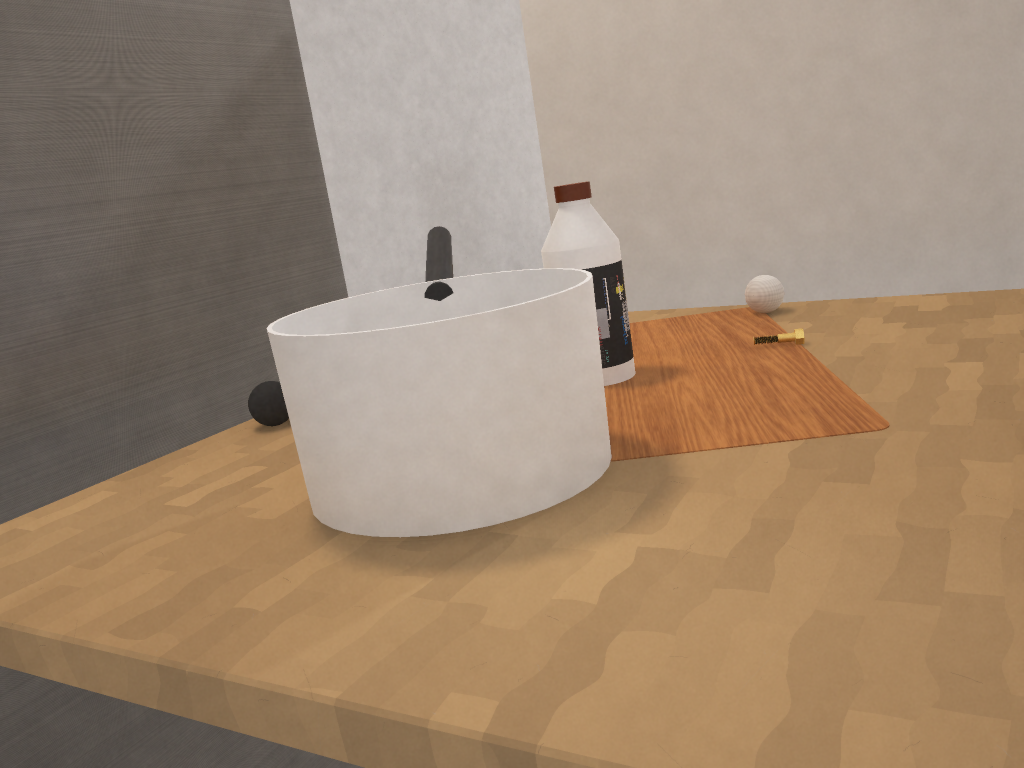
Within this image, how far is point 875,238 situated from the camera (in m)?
1.12

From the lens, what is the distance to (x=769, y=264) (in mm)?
1193

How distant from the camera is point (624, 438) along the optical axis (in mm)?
583

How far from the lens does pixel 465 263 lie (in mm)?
5066

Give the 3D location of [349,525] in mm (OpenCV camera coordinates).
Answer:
(-91, 80, 491)

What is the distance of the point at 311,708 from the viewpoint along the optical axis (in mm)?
340

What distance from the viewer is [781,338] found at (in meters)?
0.76

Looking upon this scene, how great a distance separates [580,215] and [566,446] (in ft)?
0.92

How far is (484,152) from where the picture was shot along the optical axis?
5.15m

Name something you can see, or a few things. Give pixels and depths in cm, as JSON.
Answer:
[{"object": "bolt", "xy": [783, 338], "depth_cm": 76.3}, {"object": "ball", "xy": [764, 294], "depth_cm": 89.5}]

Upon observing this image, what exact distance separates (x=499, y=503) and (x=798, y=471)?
16.6 centimetres

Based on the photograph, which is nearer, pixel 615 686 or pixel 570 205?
pixel 615 686

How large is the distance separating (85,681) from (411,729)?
20.2 centimetres

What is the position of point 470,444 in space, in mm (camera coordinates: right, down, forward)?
(-22, 32, 460)

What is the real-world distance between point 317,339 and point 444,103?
470.1 centimetres

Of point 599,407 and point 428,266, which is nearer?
point 599,407

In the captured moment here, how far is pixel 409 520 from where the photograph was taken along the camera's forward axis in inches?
18.58
